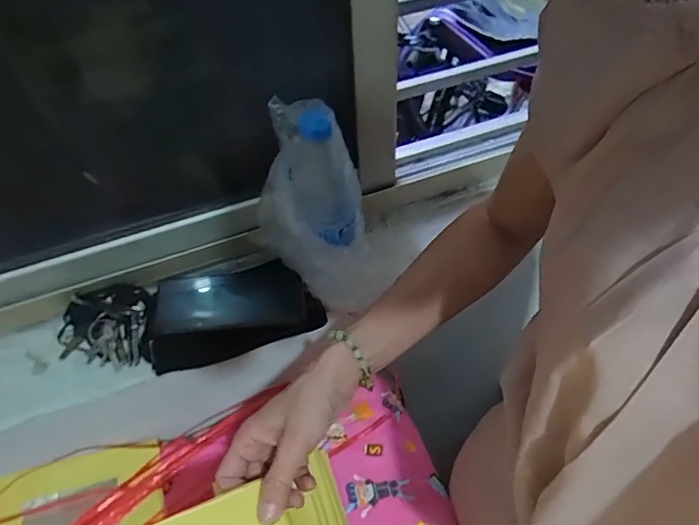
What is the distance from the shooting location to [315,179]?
50.1 centimetres

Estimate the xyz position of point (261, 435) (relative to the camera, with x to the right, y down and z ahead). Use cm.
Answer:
(-6.9, 13.5, 39.0)

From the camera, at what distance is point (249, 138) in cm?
58.1

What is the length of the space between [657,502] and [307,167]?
384 mm

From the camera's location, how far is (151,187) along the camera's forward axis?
60.7cm

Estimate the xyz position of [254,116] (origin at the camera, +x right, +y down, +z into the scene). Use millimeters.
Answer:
(-104, -159, 540)

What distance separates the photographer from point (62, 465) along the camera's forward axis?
601 mm

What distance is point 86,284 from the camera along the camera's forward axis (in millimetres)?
562

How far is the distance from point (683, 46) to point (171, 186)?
54.7cm

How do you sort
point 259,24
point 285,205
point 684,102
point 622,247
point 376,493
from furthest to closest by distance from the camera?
point 376,493, point 285,205, point 259,24, point 622,247, point 684,102

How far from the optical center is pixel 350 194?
0.53 meters

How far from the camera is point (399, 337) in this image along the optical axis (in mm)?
429

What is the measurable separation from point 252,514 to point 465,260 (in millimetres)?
265

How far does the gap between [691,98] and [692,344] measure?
3.91 inches

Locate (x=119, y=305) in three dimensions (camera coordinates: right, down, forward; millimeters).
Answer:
(-265, 49, 573)

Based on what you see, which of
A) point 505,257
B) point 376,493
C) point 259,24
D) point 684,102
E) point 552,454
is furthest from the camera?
point 376,493

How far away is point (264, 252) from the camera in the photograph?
62.8 cm

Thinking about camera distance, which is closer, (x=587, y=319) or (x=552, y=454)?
(x=587, y=319)

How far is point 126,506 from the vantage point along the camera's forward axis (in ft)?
1.90

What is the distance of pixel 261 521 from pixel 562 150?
1.042 ft

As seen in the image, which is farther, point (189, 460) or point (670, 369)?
point (189, 460)

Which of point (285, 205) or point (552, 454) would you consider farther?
point (285, 205)

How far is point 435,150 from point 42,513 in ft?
2.38
